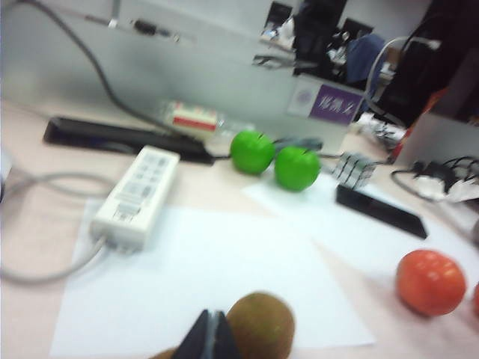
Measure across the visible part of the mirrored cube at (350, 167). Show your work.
Physical size ≈ 7.3 cm
Opposite edges: (338, 162), (369, 177)
Size in pixels = √((369 - 338)² + (177 - 162)²) = 34 px
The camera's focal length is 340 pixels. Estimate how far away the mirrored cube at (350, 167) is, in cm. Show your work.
Distance = focal length · physical size / size in pixels = 340 · 7.3 / 34 = 73.0 cm
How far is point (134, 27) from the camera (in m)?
0.72
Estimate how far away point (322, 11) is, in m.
2.25
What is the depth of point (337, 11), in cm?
227.2
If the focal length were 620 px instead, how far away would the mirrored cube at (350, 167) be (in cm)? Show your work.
Distance = focal length · physical size / size in pixels = 620 · 7.3 / 34 = 133.1 cm
